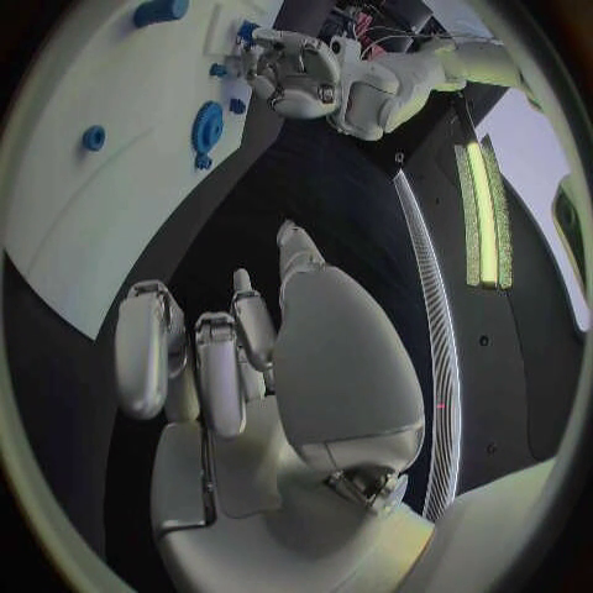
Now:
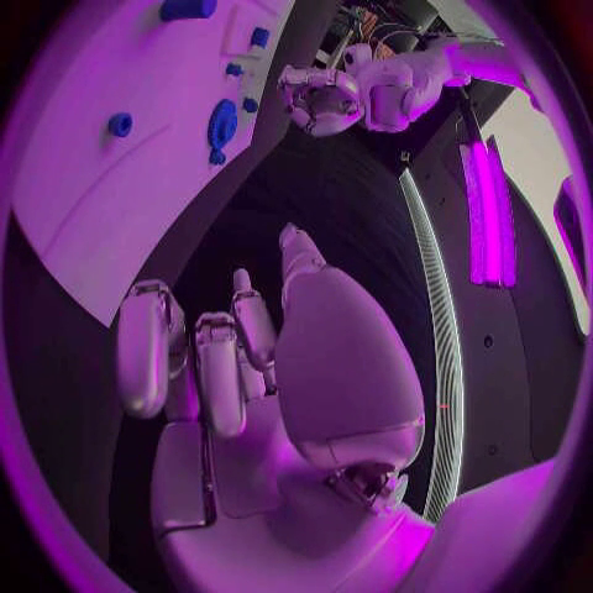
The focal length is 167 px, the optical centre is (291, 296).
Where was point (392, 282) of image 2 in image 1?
[387, 284]
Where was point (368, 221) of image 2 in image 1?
[363, 223]
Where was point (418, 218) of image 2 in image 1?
[412, 219]
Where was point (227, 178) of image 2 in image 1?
[216, 182]
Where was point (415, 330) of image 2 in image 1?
[411, 331]
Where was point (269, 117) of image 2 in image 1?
[260, 120]
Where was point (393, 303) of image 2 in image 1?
[388, 305]
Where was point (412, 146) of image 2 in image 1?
[405, 147]
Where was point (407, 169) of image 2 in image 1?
[401, 170]
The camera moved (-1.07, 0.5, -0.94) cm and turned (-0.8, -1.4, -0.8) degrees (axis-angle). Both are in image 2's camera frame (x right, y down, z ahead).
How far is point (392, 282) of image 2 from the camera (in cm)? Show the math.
Same point in image 1: (387, 284)
Lens distortion: too large to triangulate
Estimated depth ~ 98.3 cm
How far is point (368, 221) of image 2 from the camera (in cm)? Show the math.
Same point in image 1: (363, 223)
Lens distortion: too large to triangulate
Estimated depth ~ 111.2 cm
